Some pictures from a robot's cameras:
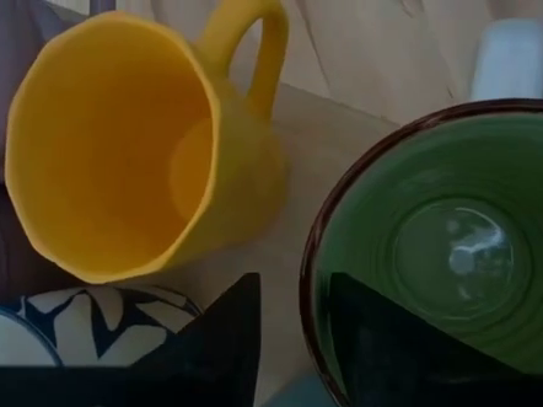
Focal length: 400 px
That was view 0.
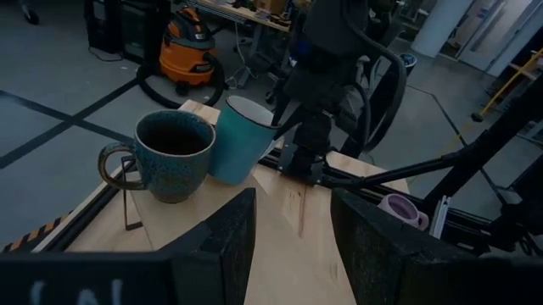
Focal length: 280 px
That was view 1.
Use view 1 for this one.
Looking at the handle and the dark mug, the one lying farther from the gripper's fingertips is the dark mug.
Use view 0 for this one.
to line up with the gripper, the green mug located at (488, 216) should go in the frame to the left.
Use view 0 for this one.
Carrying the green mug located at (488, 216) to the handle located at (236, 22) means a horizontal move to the left in the frame.
